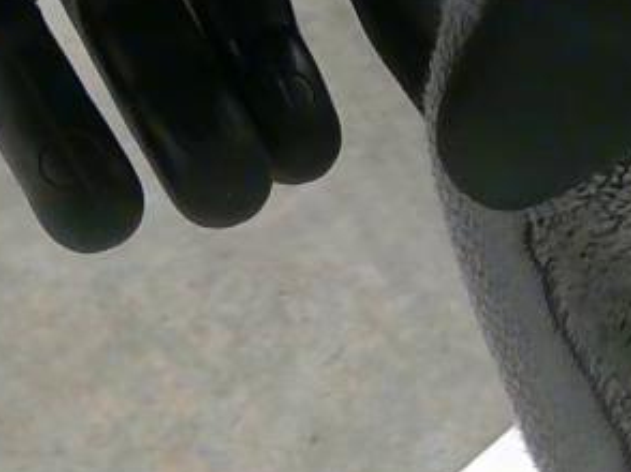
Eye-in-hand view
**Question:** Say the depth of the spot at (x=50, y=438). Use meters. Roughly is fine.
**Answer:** around 0.64 metres

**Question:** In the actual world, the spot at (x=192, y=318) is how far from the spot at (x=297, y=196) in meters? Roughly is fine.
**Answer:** around 0.13 metres

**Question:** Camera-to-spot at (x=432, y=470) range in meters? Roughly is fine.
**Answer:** around 0.70 metres

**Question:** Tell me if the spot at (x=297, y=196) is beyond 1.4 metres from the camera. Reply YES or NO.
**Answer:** NO

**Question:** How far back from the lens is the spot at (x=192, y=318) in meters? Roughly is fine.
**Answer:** around 0.67 metres

